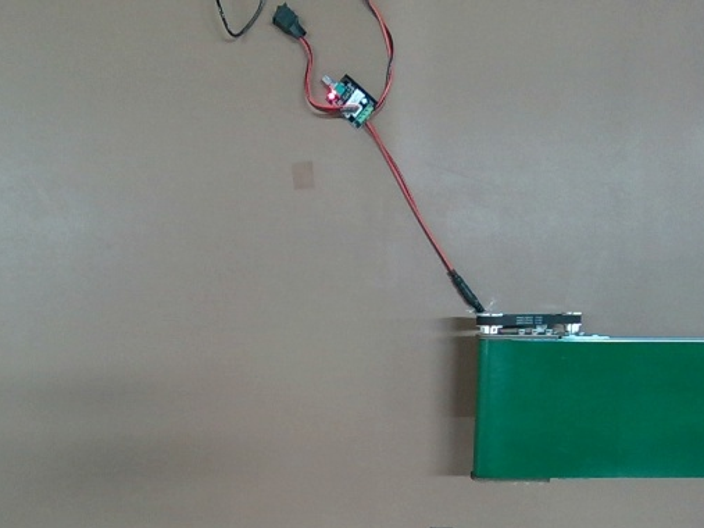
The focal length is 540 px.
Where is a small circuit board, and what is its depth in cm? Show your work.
Pixel: (347, 96)
Edge pixels: (326, 77), (368, 116)
Size in pixels = sqrt((368 - 326)^2 + (116 - 77)^2) = 57 px
Actual size ≈ 6.5 cm
Depth = focal length * actual size / size in pixels = 540 * 6.5 / 57 = 61.6 cm
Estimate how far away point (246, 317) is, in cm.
62.4
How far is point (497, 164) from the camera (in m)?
0.60
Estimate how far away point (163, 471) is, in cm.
64.6
